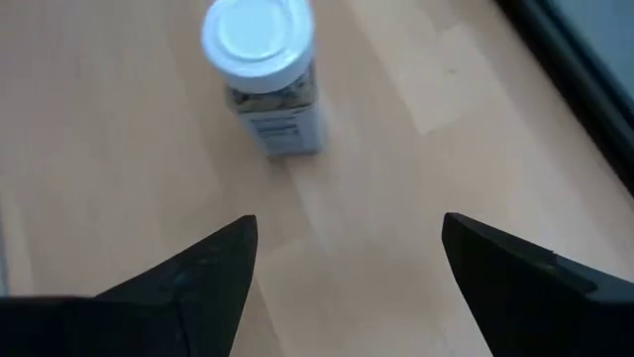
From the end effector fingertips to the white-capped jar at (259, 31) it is 3.4 inches.
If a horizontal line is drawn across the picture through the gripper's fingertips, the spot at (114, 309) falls below it.
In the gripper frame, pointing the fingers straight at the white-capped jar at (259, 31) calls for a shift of 1.3 inches left and 2.6 inches up.
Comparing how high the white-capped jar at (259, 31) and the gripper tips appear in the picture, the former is higher.
